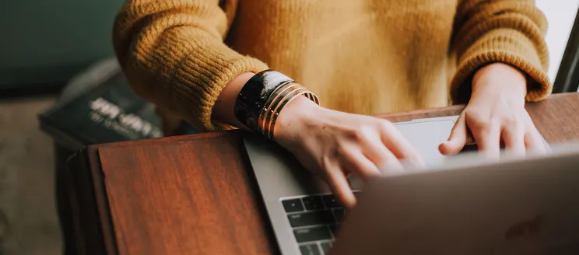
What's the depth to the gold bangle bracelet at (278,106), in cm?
80.7
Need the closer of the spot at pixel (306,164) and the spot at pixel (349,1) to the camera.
spot at pixel (306,164)
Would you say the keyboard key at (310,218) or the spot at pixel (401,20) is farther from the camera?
spot at pixel (401,20)
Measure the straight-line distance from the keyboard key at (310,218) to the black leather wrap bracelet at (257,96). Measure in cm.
14.7
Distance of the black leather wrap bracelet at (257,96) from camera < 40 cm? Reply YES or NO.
NO
